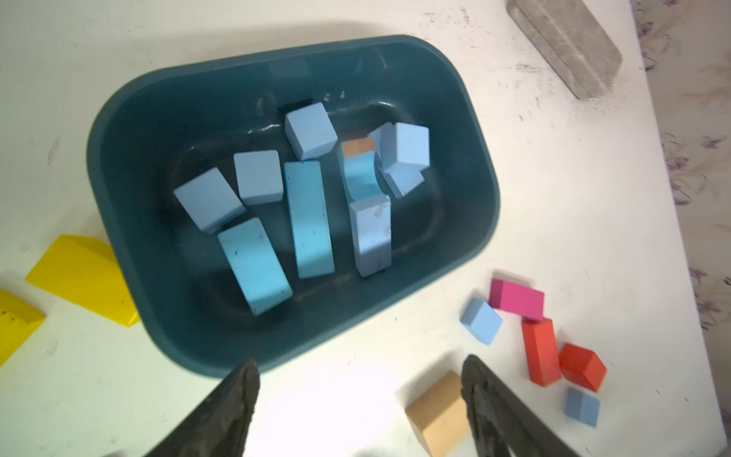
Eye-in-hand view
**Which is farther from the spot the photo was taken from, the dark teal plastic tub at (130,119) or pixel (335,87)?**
pixel (335,87)

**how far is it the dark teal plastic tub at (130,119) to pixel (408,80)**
7.7 inches

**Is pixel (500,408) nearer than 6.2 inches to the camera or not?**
yes

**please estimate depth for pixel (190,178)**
7.5 inches

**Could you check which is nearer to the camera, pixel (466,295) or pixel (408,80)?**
pixel (408,80)

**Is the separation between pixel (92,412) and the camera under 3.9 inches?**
no

